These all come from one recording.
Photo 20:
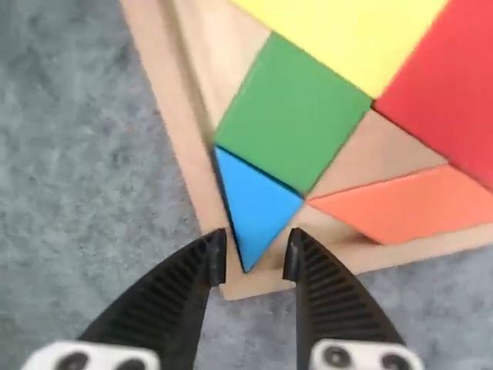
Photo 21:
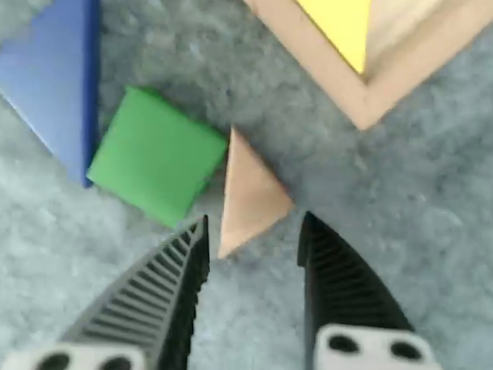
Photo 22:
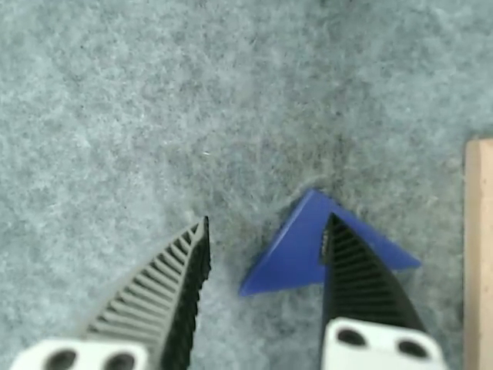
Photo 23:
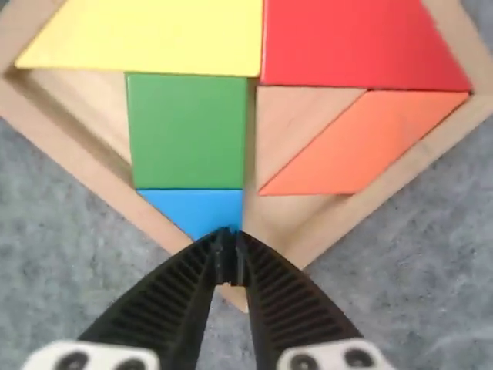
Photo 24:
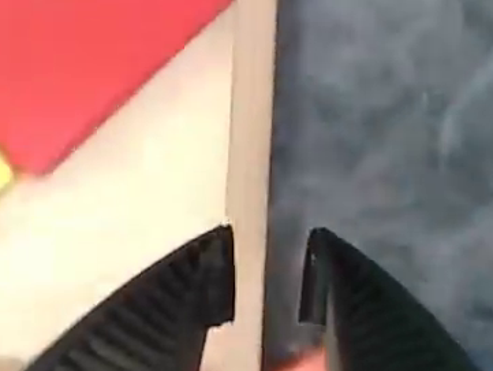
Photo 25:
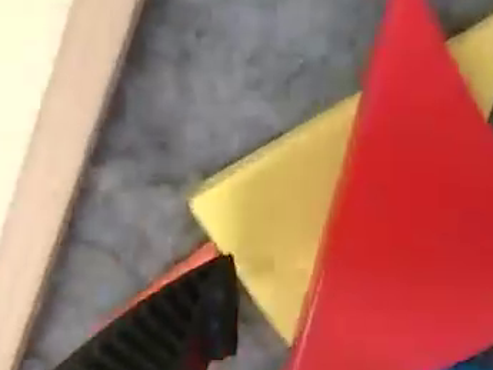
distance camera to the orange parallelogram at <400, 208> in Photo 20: 11.9 cm
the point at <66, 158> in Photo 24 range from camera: 16.4 cm
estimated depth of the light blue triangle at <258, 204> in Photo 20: 11.6 cm
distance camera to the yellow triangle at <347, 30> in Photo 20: 9.6 cm
